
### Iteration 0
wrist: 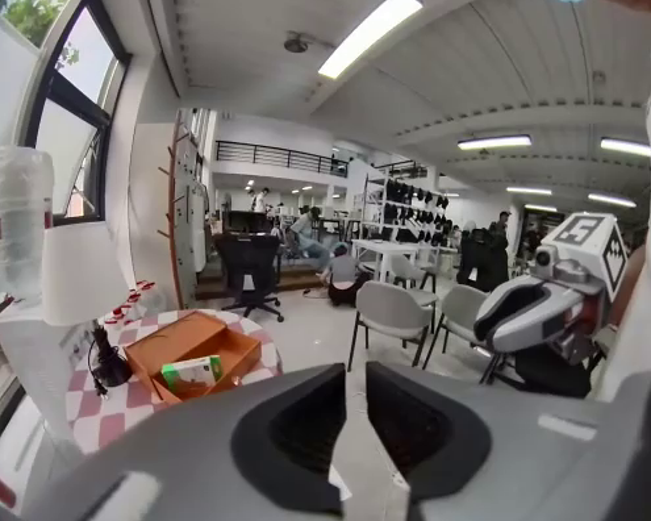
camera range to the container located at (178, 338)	1.4 ft
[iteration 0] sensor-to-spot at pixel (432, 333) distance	5.9 ft
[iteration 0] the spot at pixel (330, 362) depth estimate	4.7 ft

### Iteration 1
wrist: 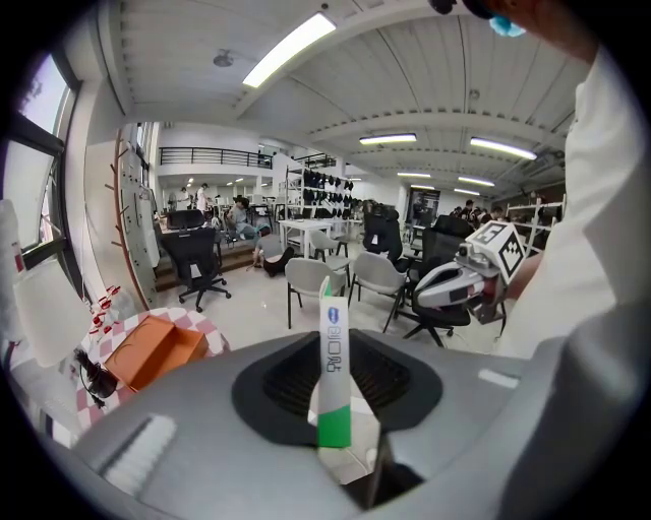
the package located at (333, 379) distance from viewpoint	0.3 ft
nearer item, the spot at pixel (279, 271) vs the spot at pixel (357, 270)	the spot at pixel (357, 270)
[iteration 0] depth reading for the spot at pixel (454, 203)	16.1 ft
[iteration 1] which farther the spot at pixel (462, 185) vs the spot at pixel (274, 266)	the spot at pixel (462, 185)
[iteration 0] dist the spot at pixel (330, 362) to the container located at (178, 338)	4.1 ft
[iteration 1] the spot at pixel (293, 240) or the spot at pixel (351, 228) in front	the spot at pixel (293, 240)
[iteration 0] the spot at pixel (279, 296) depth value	8.6 ft
